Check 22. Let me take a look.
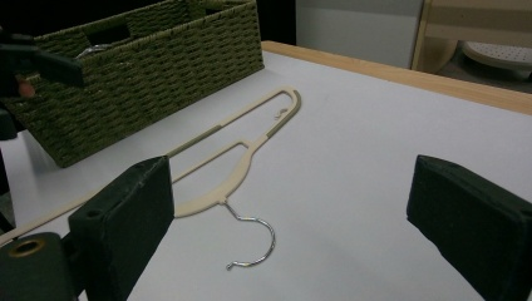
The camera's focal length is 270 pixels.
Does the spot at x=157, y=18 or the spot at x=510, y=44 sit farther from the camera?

spot at x=510, y=44

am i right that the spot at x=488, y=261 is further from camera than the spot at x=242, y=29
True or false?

false

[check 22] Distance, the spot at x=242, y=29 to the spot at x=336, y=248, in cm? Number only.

39.0

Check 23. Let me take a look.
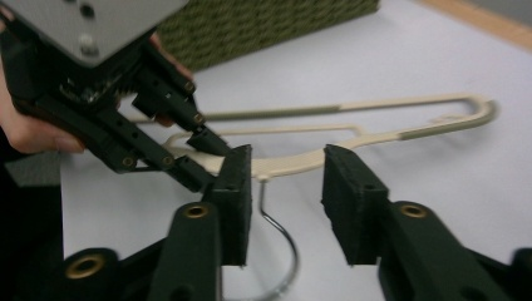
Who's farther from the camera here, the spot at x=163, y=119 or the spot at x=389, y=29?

spot at x=389, y=29

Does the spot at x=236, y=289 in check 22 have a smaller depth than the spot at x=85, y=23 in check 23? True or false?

false

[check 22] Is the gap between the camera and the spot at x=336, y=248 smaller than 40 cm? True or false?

true

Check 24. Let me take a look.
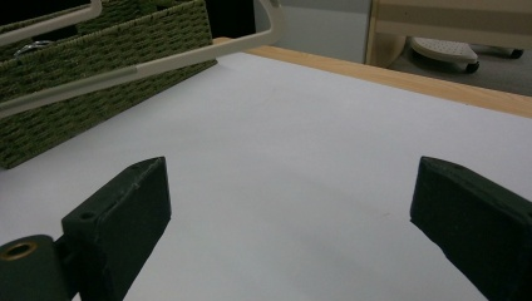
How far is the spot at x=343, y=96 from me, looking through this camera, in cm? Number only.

39.8

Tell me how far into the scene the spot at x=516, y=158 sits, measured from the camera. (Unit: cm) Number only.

27.2

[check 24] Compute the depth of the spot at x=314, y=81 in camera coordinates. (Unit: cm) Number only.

44.5

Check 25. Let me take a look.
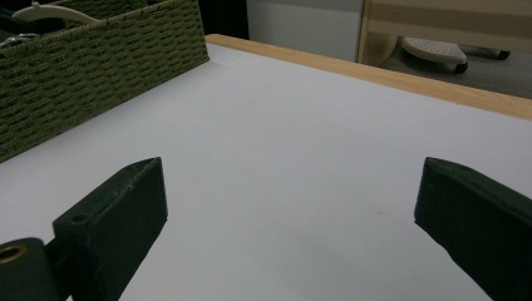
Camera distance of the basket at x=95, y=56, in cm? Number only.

38.5

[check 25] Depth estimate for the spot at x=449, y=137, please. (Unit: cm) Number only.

30.7

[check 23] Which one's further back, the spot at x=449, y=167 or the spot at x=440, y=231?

spot at x=449, y=167

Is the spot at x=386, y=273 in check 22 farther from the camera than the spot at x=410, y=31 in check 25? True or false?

false

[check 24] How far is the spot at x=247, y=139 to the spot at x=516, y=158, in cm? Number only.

28.5

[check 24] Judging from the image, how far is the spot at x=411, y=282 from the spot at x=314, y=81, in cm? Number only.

32.5

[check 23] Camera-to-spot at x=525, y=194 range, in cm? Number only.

20.1

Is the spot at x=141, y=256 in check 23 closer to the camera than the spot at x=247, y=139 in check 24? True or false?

true

